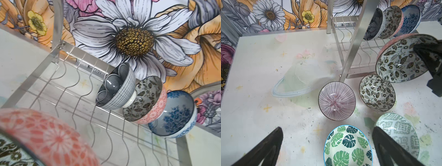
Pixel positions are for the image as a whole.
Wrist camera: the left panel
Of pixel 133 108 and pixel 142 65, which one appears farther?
pixel 142 65

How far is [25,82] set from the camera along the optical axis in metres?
0.236

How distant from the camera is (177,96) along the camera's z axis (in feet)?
1.144

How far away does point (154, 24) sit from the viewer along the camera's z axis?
1.164ft

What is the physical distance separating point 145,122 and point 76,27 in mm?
305

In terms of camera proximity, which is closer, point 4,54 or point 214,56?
point 4,54

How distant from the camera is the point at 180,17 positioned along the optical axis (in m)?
0.338

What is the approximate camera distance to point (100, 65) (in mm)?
383

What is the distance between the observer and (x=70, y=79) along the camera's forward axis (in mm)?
374

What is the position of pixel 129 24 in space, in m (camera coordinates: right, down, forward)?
(0.047, -0.137, 0.364)

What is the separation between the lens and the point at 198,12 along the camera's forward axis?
32.7 centimetres

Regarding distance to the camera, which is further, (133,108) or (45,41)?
(45,41)

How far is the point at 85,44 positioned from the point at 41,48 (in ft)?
0.455

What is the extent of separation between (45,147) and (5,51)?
39.1cm

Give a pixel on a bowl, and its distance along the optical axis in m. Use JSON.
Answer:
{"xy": [8, 158], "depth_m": 0.104}

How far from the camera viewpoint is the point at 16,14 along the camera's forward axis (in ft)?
1.326

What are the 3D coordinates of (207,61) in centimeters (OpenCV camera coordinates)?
(26.0, -5.0, 38.7)

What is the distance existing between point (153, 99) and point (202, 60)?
0.570 feet
